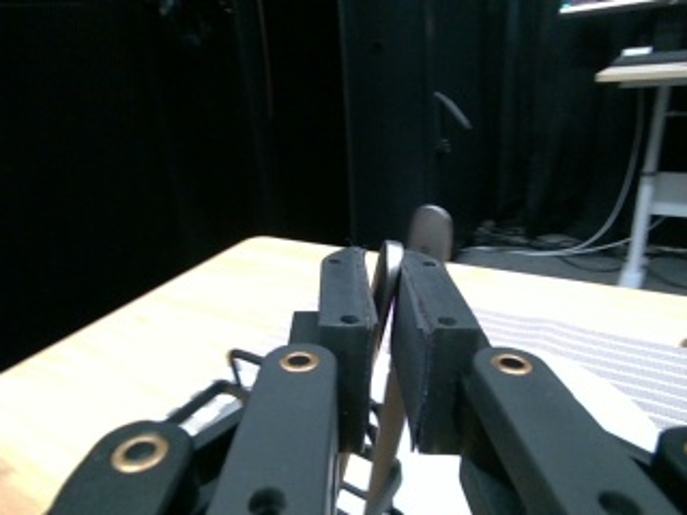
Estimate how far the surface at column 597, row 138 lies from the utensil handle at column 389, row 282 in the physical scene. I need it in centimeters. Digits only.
195.4

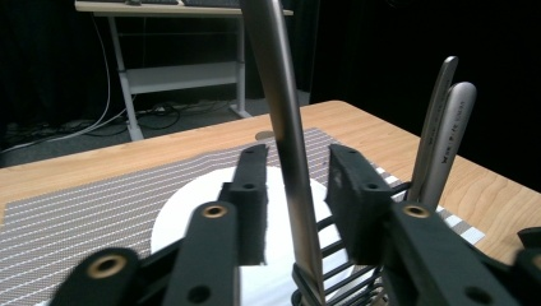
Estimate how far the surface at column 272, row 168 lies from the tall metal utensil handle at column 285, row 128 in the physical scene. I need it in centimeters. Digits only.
28.6

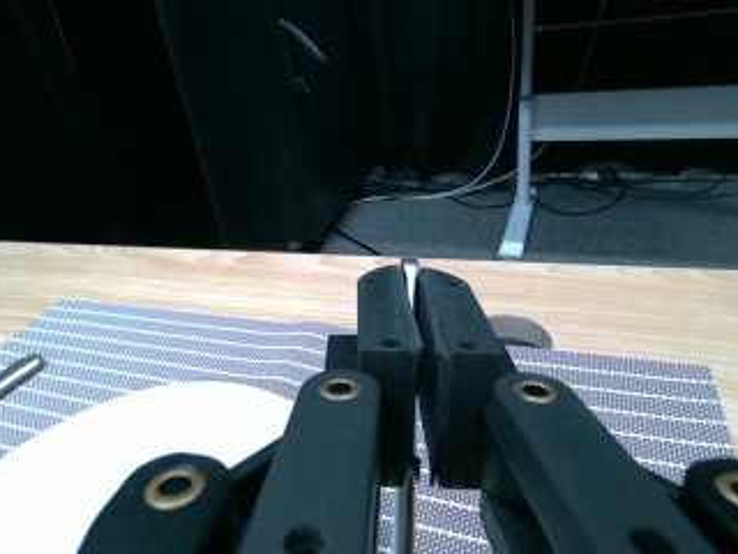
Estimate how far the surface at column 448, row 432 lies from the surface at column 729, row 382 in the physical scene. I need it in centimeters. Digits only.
22.8

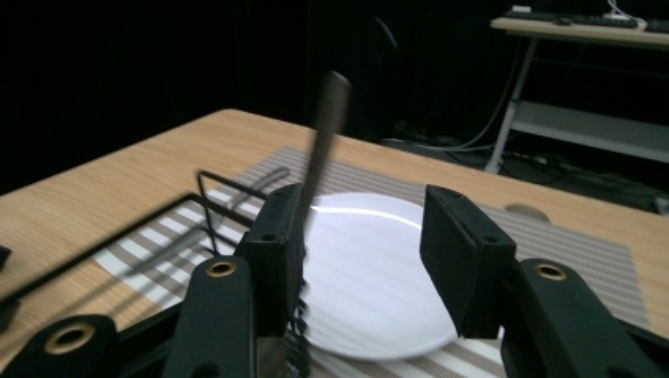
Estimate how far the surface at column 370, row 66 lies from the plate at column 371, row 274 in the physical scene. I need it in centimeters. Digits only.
134.2

